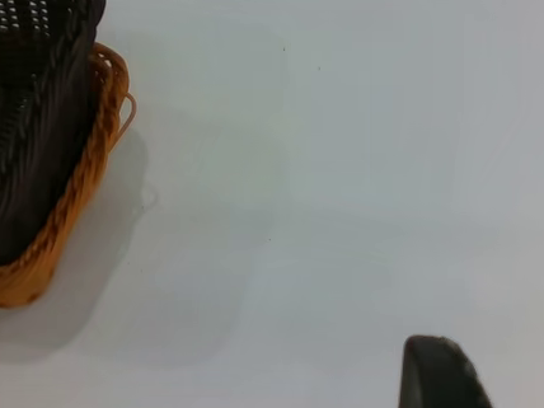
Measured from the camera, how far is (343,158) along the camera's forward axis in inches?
23.40

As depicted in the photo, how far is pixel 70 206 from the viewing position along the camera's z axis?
0.471 meters

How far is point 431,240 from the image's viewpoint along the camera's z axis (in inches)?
21.97

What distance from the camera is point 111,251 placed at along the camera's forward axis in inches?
21.30

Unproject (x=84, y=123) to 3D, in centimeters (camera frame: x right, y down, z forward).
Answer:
(-12.5, -5.4, 50.9)

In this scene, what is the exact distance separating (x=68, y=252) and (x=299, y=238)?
164 millimetres

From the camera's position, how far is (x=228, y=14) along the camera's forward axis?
0.677m

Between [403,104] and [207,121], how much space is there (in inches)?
6.21

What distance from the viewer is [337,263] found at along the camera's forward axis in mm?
544

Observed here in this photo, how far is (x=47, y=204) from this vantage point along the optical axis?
47.2cm

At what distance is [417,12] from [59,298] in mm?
395

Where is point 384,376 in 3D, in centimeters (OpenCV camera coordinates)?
(7.1, 10.9, 50.1)

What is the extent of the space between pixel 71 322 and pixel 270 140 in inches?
8.08

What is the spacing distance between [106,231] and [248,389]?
0.502ft

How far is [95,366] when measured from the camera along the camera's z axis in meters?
0.494

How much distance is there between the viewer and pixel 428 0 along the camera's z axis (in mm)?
696

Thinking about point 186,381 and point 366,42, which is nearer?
point 186,381

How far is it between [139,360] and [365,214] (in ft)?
0.632

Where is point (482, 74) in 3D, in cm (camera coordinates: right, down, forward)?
(17.2, -10.7, 64.8)
